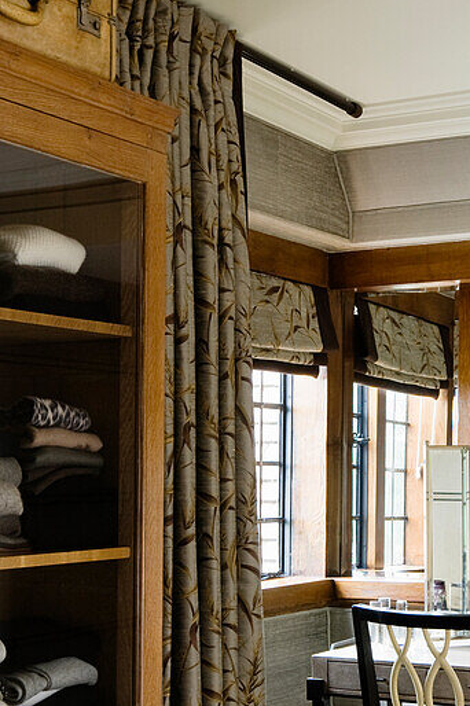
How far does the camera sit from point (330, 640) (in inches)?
175

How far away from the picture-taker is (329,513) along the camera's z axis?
14.7 ft

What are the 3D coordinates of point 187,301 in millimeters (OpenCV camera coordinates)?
(-119, -129, 3225)

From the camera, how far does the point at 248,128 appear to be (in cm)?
393

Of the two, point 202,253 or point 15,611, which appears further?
point 202,253

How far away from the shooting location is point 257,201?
3981 mm

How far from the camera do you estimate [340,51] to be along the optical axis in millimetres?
3639

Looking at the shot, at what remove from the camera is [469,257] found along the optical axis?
435cm

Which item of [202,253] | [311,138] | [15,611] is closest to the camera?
[15,611]

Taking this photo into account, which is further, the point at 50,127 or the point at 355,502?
the point at 355,502

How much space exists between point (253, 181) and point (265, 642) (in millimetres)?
1482

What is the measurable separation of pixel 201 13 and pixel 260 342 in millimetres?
1137

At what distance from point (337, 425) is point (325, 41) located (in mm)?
1485

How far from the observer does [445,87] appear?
392 centimetres

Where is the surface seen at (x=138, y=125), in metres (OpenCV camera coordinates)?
(-0.18, -0.42, 2.41)

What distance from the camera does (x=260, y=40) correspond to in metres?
3.59

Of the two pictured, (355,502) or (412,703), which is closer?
(412,703)

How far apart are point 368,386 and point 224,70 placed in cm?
154

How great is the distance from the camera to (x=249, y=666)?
3.36 m

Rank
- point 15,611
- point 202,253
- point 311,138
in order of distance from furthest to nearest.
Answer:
point 311,138
point 202,253
point 15,611

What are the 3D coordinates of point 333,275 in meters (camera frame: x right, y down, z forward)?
(0.36, -0.28, 4.60)

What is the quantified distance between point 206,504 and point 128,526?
36.2 inches

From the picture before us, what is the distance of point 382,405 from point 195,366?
1.54m
